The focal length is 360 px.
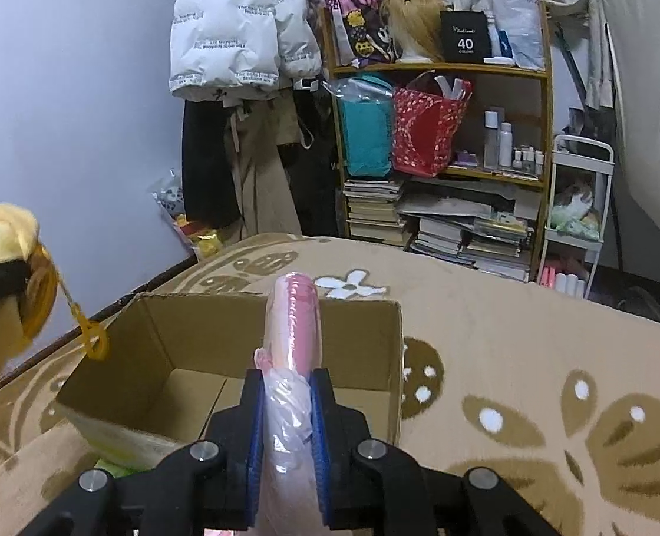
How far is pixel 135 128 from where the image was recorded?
1.11 m

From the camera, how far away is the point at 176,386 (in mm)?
349

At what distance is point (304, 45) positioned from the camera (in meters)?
0.93

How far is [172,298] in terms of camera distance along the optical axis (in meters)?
0.31

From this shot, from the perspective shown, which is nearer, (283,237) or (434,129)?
(283,237)

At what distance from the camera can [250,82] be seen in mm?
858

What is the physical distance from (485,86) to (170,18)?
1.19m

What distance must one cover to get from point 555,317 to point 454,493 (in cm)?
45.4

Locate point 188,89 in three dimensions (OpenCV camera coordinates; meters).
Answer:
(-0.363, -0.484, 0.836)

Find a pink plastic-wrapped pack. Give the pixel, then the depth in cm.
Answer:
[294, 345], 12.0 cm

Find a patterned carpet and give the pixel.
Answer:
(551, 367)

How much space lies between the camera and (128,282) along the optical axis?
4.041ft

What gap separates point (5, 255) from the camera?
0.14 meters

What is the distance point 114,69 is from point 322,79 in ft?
2.39

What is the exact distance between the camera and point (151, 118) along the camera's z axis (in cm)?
114.8

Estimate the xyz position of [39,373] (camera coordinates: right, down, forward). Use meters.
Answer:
(-0.410, 0.148, 0.380)

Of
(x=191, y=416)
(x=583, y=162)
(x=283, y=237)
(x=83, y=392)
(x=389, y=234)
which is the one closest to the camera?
(x=83, y=392)

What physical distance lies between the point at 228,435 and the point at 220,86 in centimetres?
96.0

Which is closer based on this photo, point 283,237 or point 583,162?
point 283,237

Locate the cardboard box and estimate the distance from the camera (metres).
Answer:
[194, 345], 0.341 metres
